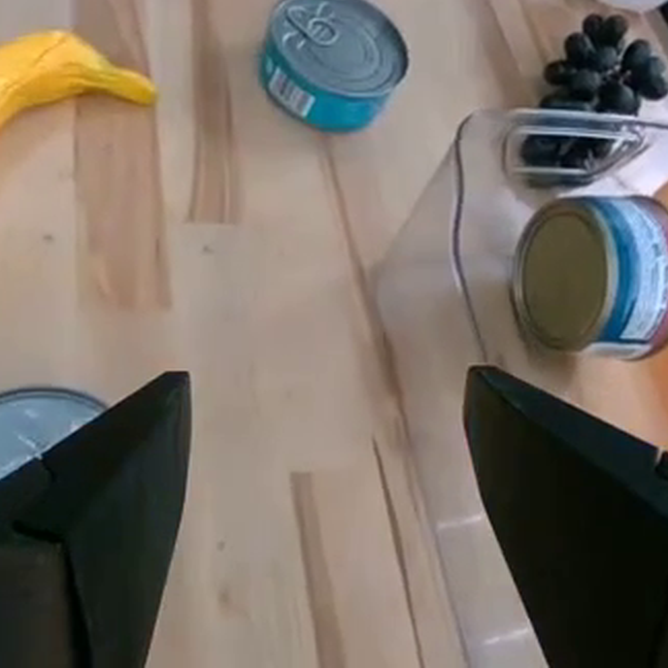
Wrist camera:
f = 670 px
Lateral offset direction of the tin can at pixel (19, 421) relative to the TCP: left or right? Answer: left
How far do the fingertips need to slide left or right to match up with the dark round fruit at pixel (578, 48)? Give it in inches. Answer: 7.5 right
Moving forward 30 inches along where it's aimed, does the hand stay short of the dark round fruit at pixel (578, 48)? (yes/no) Answer: no
In the picture from the camera on the wrist, what's the up/down difference between the dark round fruit at pixel (578, 48) and the gripper's direction line? Give it in inches. Answer: 2.0 up
how far forward along the gripper's pointing direction is the tin can at pixel (19, 421) relative to the finger tips
Give it in inches. Digits only. Answer: 4.5
Which vertical adjustment, up or down in the camera picture, aims the jaws straight at the tin can at pixel (19, 421)? Answer: down
